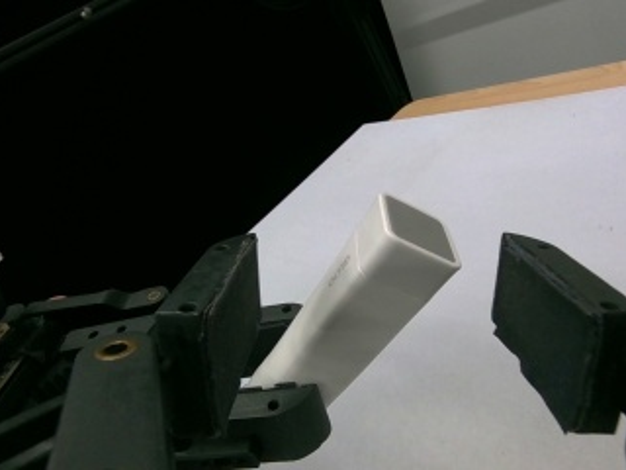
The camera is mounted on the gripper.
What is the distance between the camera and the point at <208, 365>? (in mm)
Close to 70mm.

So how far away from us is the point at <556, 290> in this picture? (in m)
Roughly 0.074m.

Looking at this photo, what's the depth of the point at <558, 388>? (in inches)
Depth: 2.9in.

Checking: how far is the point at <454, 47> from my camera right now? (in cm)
About 154.9cm.

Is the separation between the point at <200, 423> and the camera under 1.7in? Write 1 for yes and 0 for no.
0

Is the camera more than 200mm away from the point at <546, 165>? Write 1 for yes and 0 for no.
1

